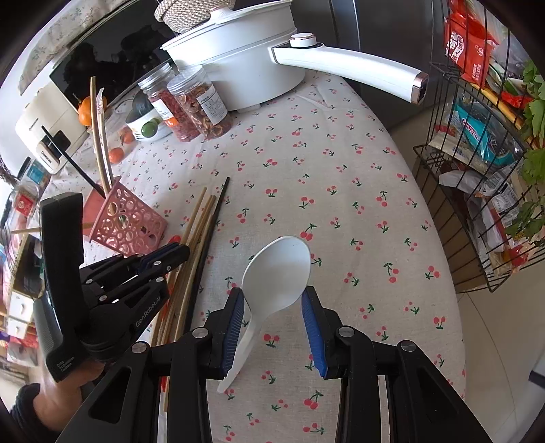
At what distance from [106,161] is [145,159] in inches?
9.17

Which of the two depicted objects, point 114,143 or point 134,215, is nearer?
point 134,215

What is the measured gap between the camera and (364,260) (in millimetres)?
173

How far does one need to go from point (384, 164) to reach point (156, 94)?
336 millimetres

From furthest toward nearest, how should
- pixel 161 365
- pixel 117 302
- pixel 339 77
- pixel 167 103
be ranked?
pixel 339 77 > pixel 167 103 > pixel 117 302 > pixel 161 365

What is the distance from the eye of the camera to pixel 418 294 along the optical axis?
0.144m

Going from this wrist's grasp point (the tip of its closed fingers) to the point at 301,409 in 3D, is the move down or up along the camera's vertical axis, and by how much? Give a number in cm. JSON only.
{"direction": "down", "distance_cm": 10.4}

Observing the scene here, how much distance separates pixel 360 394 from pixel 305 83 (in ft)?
1.400

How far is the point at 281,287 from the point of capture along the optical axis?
0.119 m

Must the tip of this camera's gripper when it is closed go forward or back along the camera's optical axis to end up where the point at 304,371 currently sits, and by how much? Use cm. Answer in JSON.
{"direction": "forward", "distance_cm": 1.9}

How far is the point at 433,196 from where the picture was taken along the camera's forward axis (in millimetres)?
314

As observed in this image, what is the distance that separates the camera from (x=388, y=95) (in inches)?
17.69

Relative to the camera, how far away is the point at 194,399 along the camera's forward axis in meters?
0.047

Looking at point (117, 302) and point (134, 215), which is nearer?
point (117, 302)

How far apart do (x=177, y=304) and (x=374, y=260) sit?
0.201 meters

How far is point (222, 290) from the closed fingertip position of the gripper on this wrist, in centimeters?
8.7

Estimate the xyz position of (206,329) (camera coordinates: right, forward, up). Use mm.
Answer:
(-28, 79, -37)

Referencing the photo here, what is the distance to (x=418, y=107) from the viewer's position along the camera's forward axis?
55.0cm

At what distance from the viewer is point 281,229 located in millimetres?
209

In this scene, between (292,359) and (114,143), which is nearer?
(292,359)

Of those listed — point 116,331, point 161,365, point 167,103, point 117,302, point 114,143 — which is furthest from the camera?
point 114,143

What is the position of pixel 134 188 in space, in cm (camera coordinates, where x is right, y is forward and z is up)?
(-25.5, 31.3, 9.3)

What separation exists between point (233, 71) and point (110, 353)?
1.131ft

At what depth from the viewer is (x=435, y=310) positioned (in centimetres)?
13.3

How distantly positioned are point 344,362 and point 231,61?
1.114 feet

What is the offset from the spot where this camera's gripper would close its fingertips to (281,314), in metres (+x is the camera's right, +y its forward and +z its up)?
(0.005, 0.046, -0.028)

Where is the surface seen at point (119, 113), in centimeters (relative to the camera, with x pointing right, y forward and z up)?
(-36.5, 32.5, 29.9)
